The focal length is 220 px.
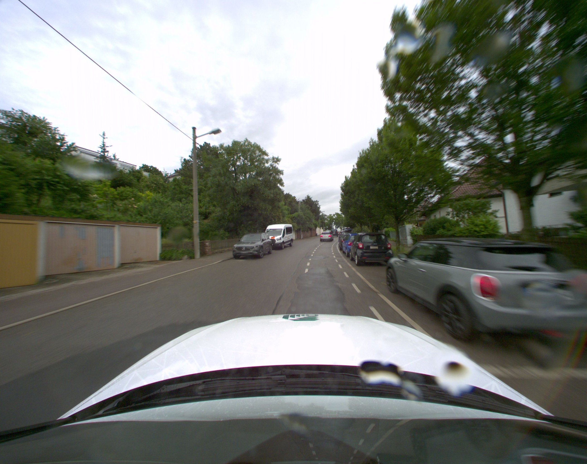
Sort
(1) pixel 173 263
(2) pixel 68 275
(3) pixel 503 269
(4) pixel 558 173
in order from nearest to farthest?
1. (3) pixel 503 269
2. (4) pixel 558 173
3. (2) pixel 68 275
4. (1) pixel 173 263

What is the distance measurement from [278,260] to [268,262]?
2.78ft

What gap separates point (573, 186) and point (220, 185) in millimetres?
28162

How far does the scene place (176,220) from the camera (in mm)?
22117

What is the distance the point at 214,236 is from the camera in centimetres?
2484

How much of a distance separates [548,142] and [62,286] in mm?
12753

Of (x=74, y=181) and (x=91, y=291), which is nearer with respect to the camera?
(x=91, y=291)

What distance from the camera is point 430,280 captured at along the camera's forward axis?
3823 mm

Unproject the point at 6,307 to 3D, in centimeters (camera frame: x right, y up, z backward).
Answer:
(-674, -174, -508)

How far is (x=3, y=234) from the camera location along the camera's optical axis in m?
7.05

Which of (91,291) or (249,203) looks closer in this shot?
(91,291)

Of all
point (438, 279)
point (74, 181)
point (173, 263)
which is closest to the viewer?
point (438, 279)

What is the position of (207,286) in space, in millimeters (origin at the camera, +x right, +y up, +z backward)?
(-2756, -1689, -6739)

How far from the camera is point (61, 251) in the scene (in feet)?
30.1

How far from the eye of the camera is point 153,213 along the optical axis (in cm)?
1958

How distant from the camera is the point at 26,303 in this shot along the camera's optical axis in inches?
211

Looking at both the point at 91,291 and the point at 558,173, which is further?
the point at 91,291

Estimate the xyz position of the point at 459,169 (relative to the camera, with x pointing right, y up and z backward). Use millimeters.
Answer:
(5343, 1989, -7244)

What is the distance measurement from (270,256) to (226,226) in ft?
47.0

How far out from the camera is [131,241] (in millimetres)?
12827

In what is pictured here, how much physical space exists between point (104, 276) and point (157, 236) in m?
6.12

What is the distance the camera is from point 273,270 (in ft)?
30.6

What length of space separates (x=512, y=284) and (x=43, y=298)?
991 cm
